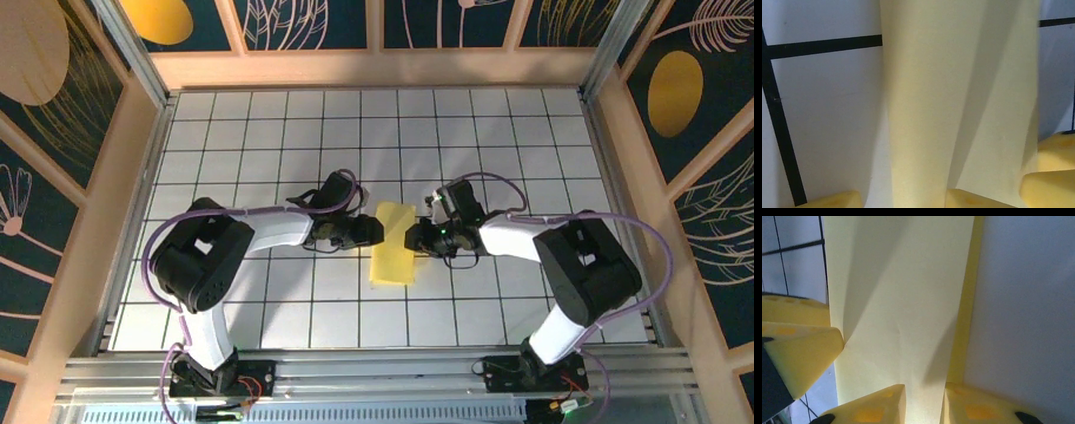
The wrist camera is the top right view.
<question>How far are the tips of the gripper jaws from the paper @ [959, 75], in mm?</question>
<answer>59 millimetres</answer>
